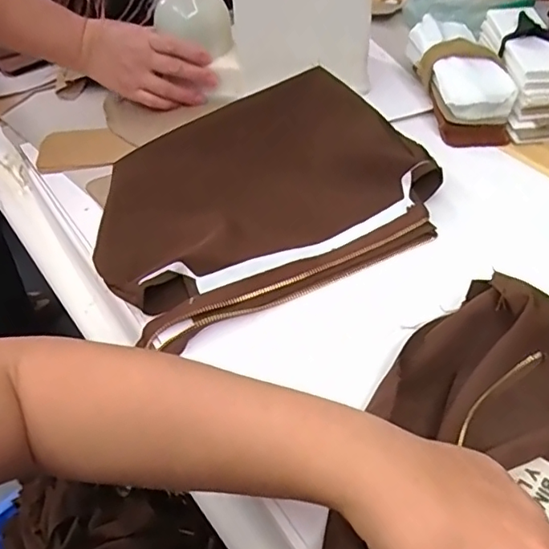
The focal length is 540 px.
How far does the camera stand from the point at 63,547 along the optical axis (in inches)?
29.18

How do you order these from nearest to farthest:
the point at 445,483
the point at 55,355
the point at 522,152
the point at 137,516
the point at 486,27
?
the point at 445,483 → the point at 55,355 → the point at 522,152 → the point at 486,27 → the point at 137,516

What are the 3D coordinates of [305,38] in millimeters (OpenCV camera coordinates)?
(35, -267, 613)

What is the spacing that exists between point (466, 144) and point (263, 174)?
0.767 feet

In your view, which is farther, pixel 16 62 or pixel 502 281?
pixel 16 62

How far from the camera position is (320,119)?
534 millimetres

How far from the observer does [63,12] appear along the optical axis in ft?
2.174

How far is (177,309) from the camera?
43.2 centimetres

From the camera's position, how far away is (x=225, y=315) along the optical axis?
0.432 meters

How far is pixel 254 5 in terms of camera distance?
0.585 meters

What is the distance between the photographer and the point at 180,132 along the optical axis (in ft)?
1.741

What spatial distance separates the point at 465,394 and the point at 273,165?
278 mm

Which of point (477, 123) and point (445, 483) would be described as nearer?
point (445, 483)

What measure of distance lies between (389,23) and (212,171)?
1.476ft

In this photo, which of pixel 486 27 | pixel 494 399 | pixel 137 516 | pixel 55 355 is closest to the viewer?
pixel 55 355

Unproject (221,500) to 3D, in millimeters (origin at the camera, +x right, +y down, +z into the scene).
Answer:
(-36, 154, 370)

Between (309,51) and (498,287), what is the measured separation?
0.385 m

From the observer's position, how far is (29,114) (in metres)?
0.672

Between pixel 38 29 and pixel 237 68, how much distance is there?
243mm

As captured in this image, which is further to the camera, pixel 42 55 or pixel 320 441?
pixel 42 55

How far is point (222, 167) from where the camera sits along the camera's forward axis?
511mm

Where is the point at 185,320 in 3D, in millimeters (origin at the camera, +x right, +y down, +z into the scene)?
(-71, 36, 427)

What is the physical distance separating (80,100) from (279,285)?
412 mm
